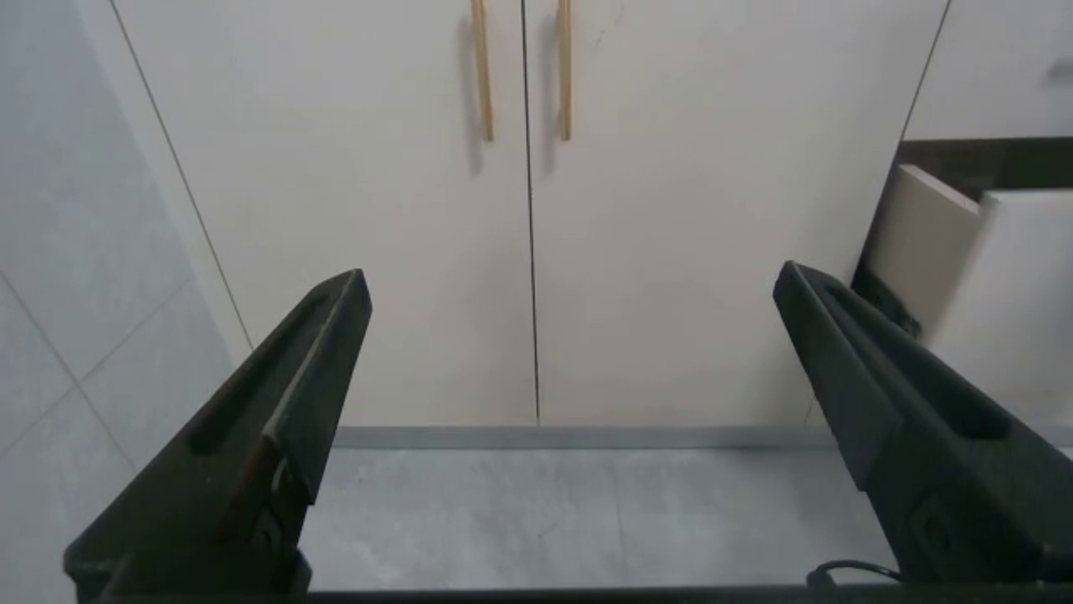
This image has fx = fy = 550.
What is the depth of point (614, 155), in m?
0.584
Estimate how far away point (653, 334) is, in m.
0.731
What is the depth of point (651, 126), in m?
0.566
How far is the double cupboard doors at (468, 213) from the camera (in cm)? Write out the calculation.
Physical size ≈ 76.9 cm
Edges: (200, 213), (872, 213)
Apparent size = 872 − 200 = 672 px
Depth = focal length × physical size ÷ apparent size = 550 × 76.9 ÷ 672 = 62.9 cm
